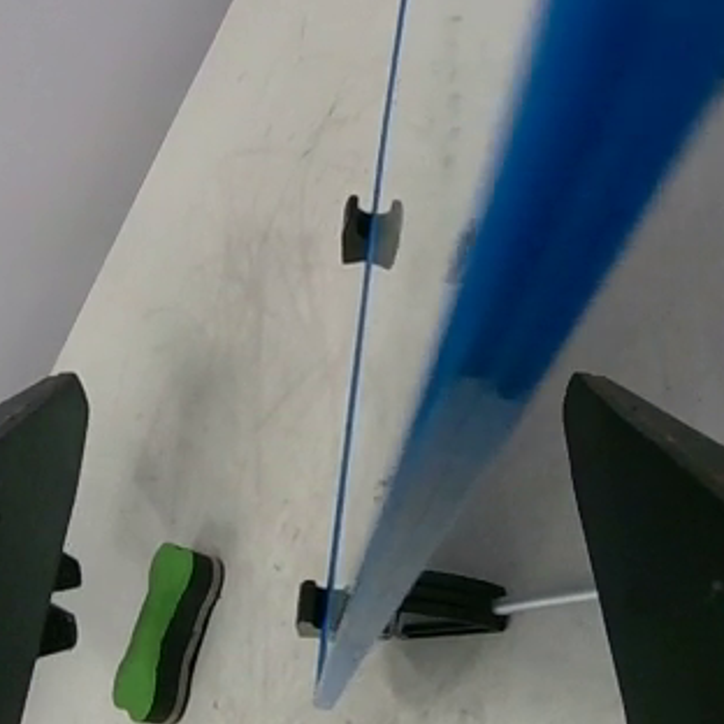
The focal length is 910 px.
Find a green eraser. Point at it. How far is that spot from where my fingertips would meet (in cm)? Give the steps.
Where the fingertips would meet: at (321, 402), depth ≈ 14.9 cm
Green eraser: at (184, 578), depth ≈ 39.1 cm
Ahead = object depth − fingertip depth = 39.1 − 14.9 = 24.2 cm
Right of the fingertips ≈ -6.2 cm
Down from the fingertips ≈ 10.5 cm
Total distance = √(ahead² + right² + down²) = √(24.2² + (-6.2)² + 10.5²) = 27.1 cm
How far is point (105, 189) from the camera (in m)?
0.765
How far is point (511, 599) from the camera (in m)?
0.265
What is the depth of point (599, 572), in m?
0.135
